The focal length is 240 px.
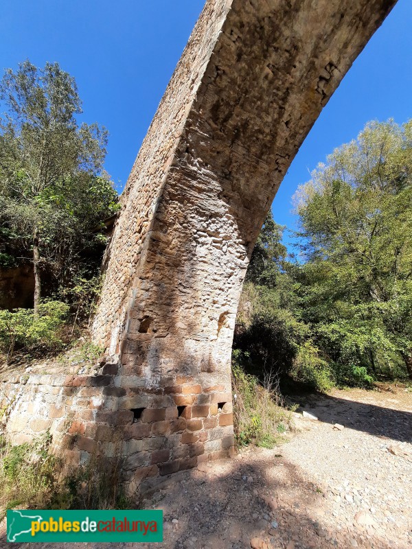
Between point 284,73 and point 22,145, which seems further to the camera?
point 22,145

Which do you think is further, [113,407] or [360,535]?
[113,407]

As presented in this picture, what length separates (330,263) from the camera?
29.9ft

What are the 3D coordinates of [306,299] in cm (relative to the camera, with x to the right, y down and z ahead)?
(402, 100, 972)

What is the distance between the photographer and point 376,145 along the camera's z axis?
11055 millimetres

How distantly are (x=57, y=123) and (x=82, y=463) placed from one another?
8710 millimetres

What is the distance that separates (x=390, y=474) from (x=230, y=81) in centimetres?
530

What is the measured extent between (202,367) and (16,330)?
3548 millimetres

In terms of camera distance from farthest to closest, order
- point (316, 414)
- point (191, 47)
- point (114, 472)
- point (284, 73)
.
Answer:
point (316, 414), point (191, 47), point (284, 73), point (114, 472)

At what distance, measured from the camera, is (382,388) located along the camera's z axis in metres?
8.48

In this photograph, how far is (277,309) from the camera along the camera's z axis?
10711 millimetres

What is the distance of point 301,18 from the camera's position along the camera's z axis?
9.59 ft

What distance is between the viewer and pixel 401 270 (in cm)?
822

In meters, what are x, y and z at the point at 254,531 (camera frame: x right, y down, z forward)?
(0.42, 2.25, 2.13)

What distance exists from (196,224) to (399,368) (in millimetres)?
11030

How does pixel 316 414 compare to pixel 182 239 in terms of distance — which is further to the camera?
pixel 316 414

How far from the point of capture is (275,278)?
1312 cm

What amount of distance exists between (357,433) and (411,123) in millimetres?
12982

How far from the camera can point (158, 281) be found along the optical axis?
10.6 ft

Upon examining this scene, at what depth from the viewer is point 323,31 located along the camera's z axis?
3.01 meters

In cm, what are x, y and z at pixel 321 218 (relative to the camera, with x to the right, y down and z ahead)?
(506, -246, 1070)

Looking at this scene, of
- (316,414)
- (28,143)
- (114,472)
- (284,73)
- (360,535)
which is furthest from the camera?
(28,143)

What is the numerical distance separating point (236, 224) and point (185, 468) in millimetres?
3423
